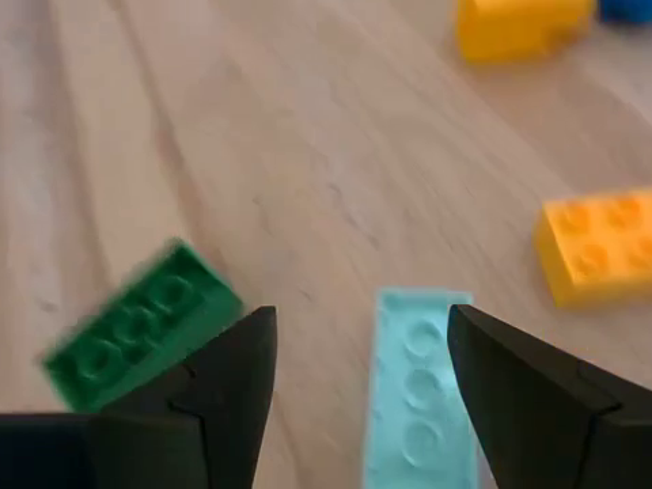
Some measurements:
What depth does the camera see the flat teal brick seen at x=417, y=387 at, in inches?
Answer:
5.4 in
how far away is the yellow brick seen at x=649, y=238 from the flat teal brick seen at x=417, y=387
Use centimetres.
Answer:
8.9 cm
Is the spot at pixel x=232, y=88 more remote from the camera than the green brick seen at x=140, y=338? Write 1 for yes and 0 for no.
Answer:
1
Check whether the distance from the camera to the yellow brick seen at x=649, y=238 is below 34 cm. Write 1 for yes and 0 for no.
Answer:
1
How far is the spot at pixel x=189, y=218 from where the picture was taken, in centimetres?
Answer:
19.7 cm
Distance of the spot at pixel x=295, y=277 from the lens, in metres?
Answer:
0.175 m
